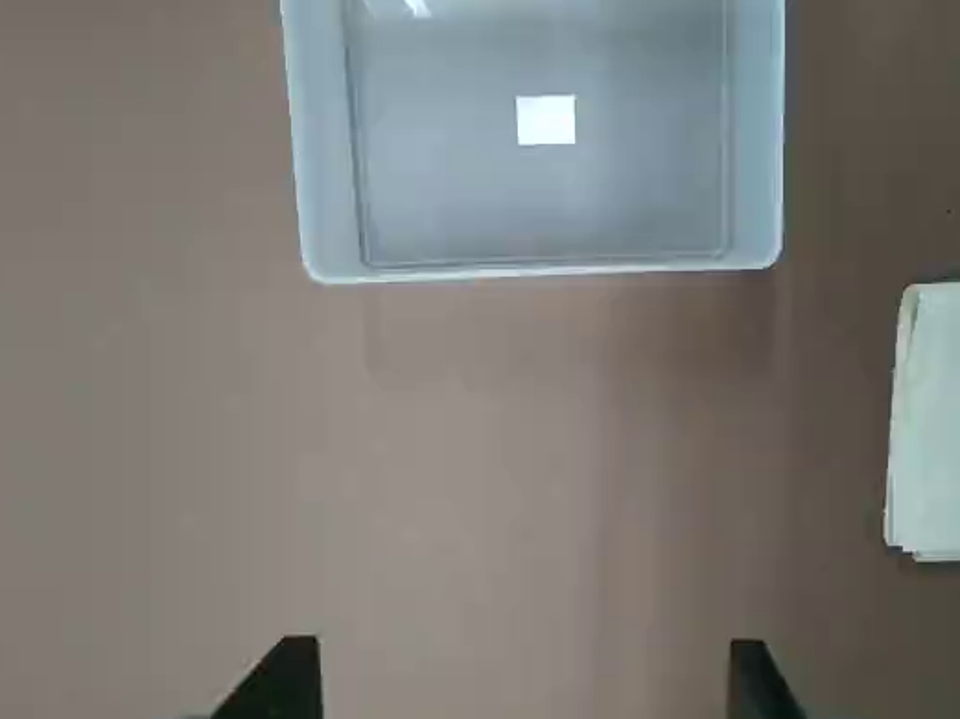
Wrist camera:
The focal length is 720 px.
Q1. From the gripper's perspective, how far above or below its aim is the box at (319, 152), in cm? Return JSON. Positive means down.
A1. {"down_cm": -19.3}

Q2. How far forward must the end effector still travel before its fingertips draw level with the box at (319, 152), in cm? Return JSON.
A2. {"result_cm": 36.6}

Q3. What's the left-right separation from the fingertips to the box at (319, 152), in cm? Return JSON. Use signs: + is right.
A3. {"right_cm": -17.1}

